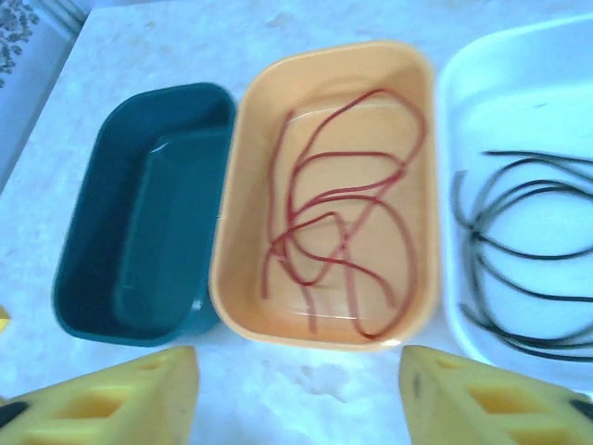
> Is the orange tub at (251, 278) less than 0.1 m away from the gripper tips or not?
No
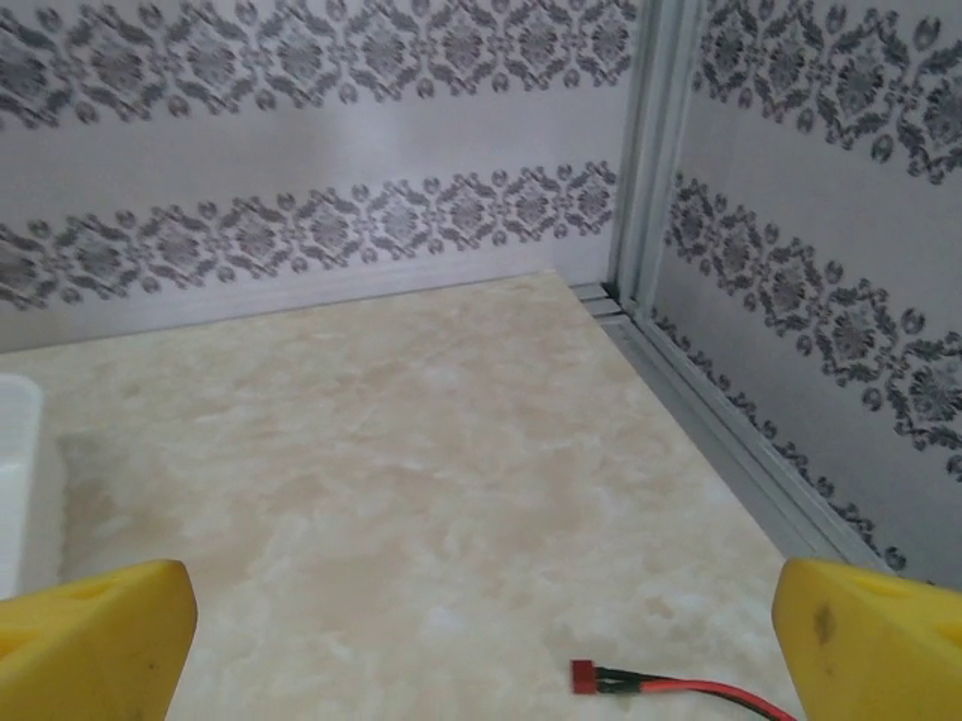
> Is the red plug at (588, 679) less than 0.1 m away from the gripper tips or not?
No
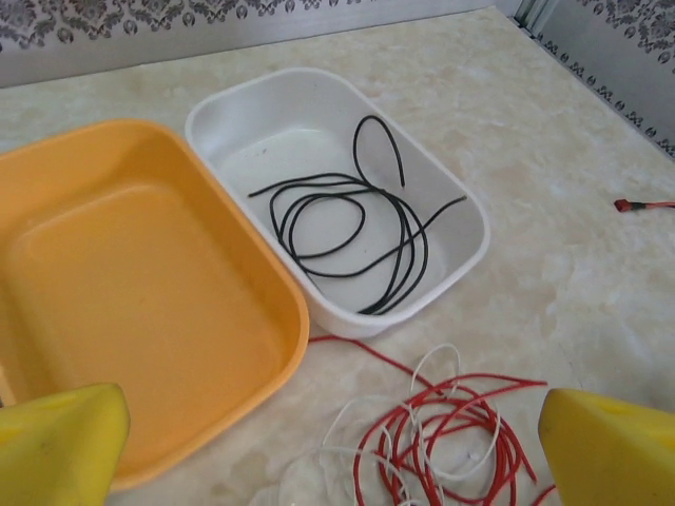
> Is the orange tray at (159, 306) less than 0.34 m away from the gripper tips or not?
Yes
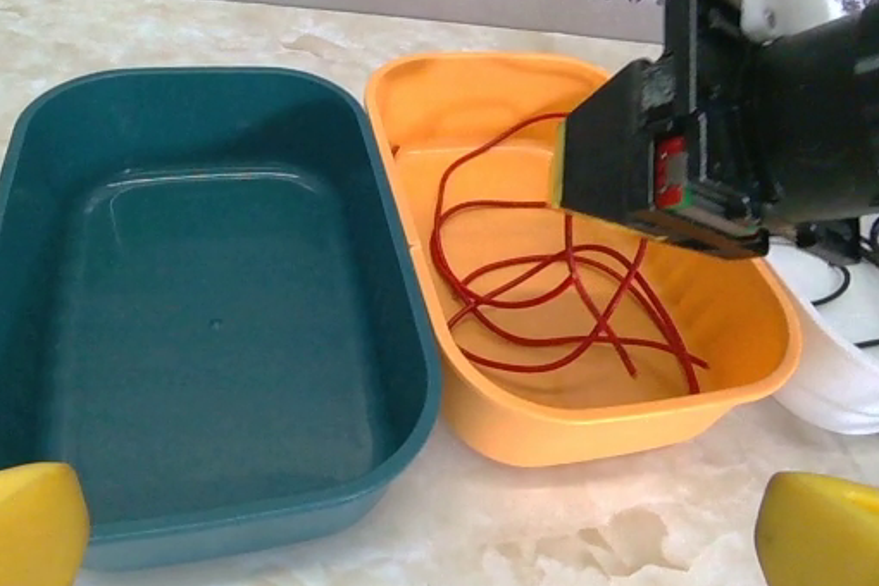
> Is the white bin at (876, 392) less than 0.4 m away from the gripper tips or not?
Yes
